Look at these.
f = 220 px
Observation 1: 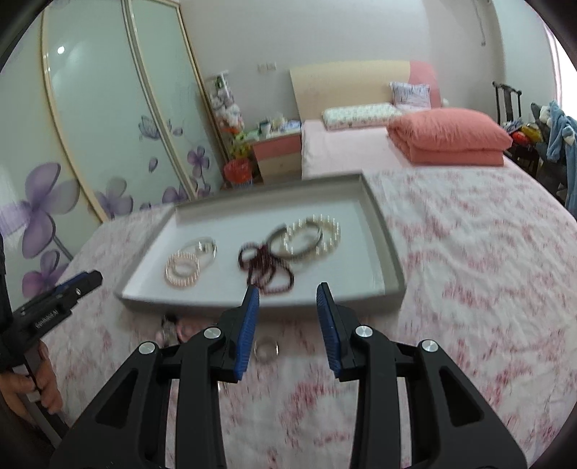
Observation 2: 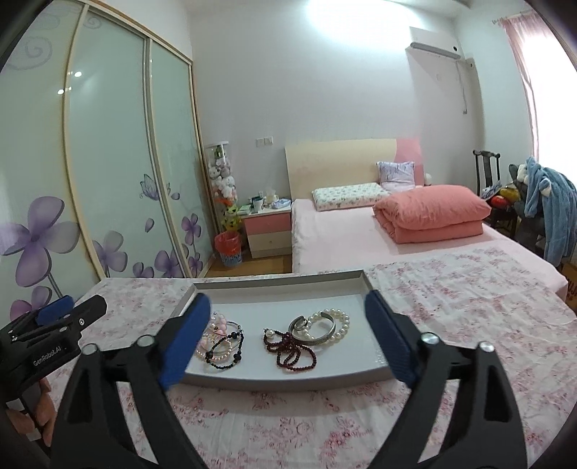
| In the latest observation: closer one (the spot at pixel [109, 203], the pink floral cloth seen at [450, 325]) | the pink floral cloth seen at [450, 325] |
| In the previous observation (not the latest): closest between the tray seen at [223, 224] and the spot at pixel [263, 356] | the spot at pixel [263, 356] |
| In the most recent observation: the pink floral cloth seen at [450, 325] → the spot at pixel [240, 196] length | 2.26 metres |
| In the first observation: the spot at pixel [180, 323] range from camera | 0.20 metres |
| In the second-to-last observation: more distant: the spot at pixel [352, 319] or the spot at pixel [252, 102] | the spot at pixel [252, 102] |
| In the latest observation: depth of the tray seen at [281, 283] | 0.39 metres |
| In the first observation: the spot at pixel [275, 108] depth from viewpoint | 1.94 metres |
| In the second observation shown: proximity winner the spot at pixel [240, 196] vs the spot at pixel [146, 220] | the spot at pixel [146, 220] |
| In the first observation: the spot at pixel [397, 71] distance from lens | 1.49 metres |
